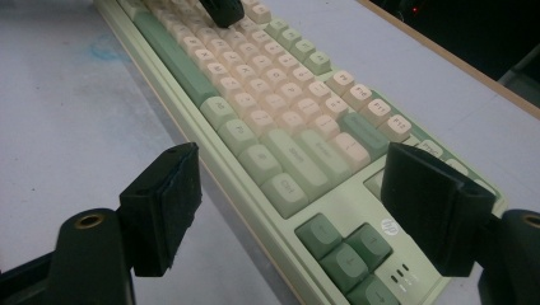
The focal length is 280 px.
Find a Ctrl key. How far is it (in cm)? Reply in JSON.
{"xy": [285, 195], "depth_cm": 14.7}
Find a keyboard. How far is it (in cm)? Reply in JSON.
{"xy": [291, 126], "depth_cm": 18.1}
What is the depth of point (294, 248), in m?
0.137
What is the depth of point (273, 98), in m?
0.194
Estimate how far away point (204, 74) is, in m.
0.205
